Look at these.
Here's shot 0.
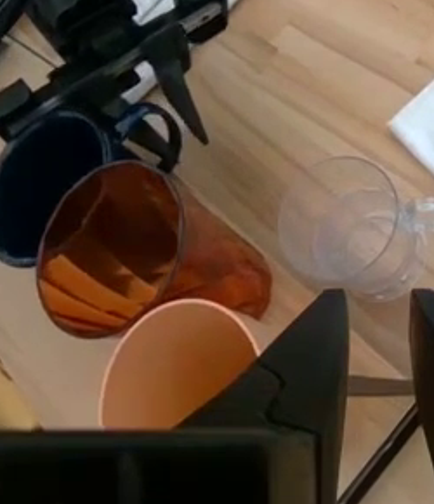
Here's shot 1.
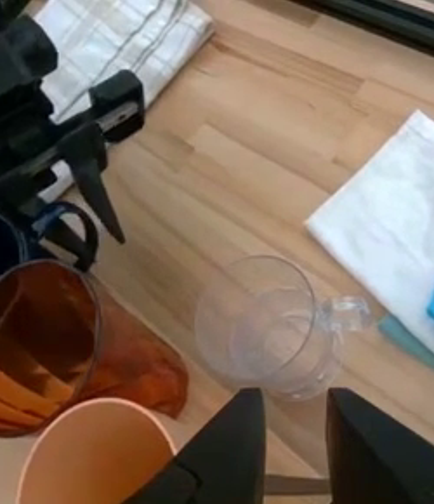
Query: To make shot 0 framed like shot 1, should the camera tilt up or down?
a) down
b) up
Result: b
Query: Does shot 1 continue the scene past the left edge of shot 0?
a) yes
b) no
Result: b
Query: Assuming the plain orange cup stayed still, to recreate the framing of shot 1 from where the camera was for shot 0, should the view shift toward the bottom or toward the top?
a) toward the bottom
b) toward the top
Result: b
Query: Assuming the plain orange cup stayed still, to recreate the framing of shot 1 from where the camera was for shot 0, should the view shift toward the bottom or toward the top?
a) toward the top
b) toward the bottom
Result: a
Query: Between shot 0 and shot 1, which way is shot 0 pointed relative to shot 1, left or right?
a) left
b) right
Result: a
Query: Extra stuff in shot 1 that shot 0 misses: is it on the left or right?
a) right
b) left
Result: a
